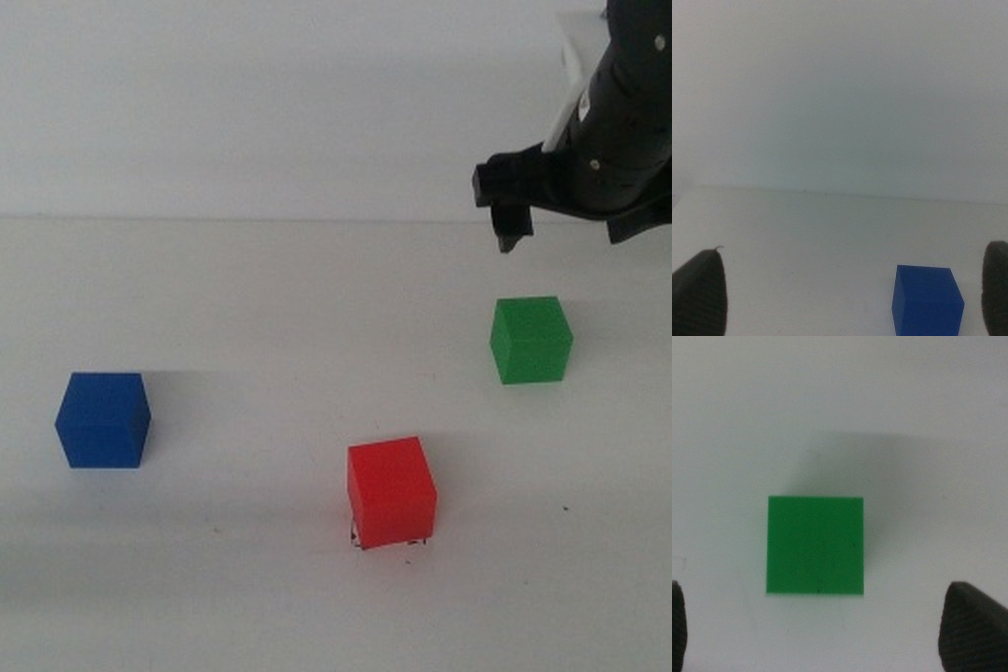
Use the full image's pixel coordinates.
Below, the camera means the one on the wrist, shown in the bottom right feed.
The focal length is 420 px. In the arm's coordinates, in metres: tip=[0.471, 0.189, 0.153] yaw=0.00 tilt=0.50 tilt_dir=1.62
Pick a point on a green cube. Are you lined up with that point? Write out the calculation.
Green cube: at (815, 545)
Where the gripper would land: (807, 592)
Offset right in the picture: about 0.004 m
Offset up in the picture: about 0.023 m
Picture right, in the arm's axes = (cos(yaw), sin(yaw)) = (cos(0.00), sin(0.00)) = (1.000, 0.000)
Picture up, in the arm's axes = (-sin(yaw), cos(yaw)) = (0.000, 1.000)
Move = offset right * picture right + offset up * picture up = 0.004 * (1.000, 0.000) + 0.023 * (0.000, 1.000) = (0.004, 0.023) m
Goal = tip + move = (0.471, 0.189) + (0.004, 0.023) = (0.475, 0.212) m
Length of the move = sqrt(0.004^2 + 0.023^2) = 0.023 m
Lined up (within 0.02 m)? 0.023 >= 0.02, so no
